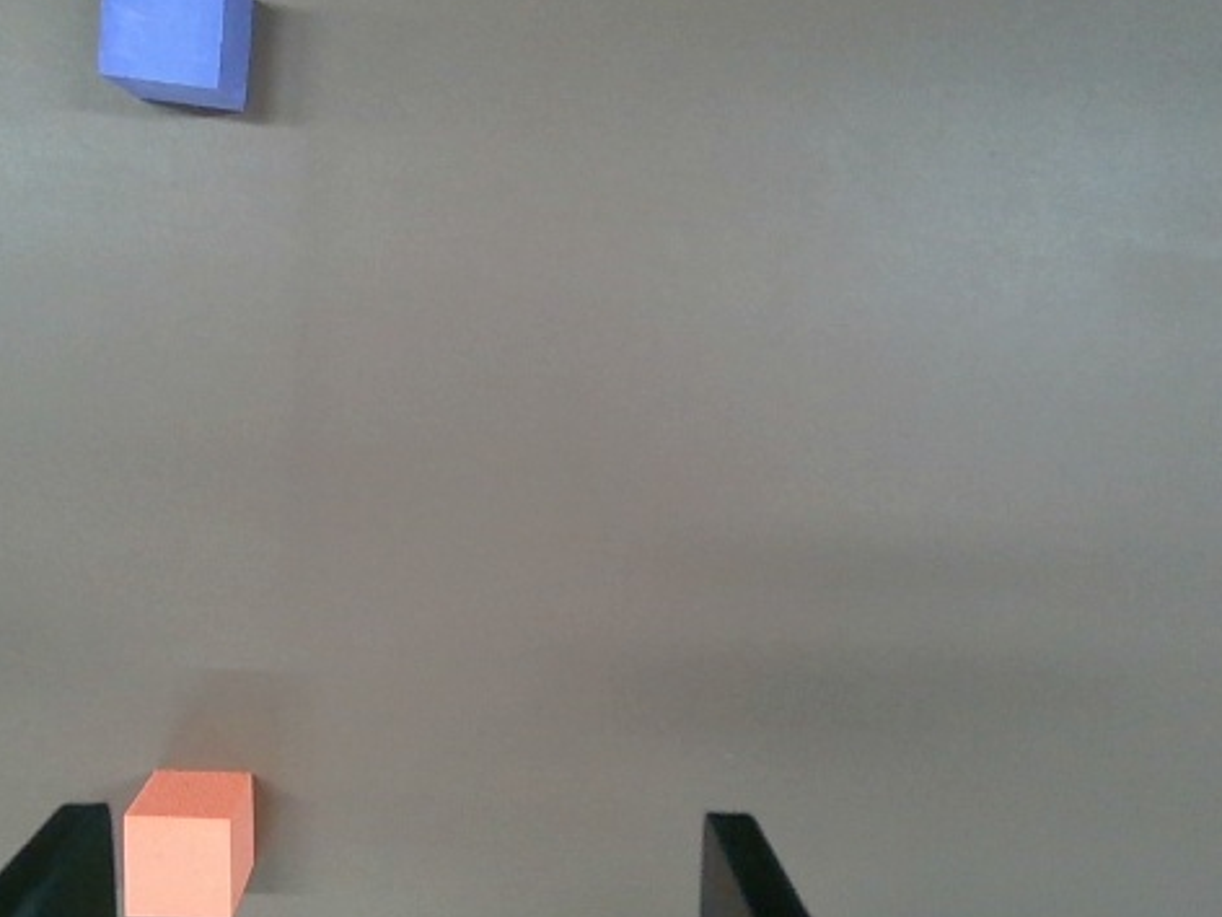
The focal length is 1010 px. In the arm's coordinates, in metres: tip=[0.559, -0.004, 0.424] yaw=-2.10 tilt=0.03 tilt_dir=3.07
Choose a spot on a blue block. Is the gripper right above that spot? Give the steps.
Blue block: pixel (174, 45)
Where the gripper would land: (448, 466)
Gap right in the picture ≈ -0.129 m
Gap up in the picture ≈ 0.219 m
Picture right, in the arm's axes = (cos(yaw), sin(yaw)) = (cos(-2.10), sin(-2.10)) = (-0.505, -0.863)
Picture up, in the arm's axes = (-sin(yaw), cos(yaw)) = (0.863, -0.505)
Move = gap right * picture right + gap up * picture up = -0.129 * (-0.505, -0.863) + 0.219 * (0.863, -0.505) = (0.254, 0.001) m
Goal = tip + move = (0.559, -0.004) + (0.254, 0.001) = (0.813, -0.003) m
Distance to move = sqrt(0.254^2 + 0.001^2) = 0.254 m
Lined up (within 0.02 m)? 0.254 >= 0.02, so no
